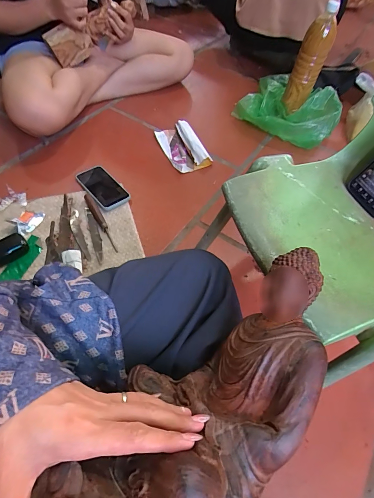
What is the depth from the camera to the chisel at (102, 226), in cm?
70.7
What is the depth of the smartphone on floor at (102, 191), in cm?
76.8
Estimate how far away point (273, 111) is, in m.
0.914
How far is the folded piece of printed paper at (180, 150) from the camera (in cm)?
87.5
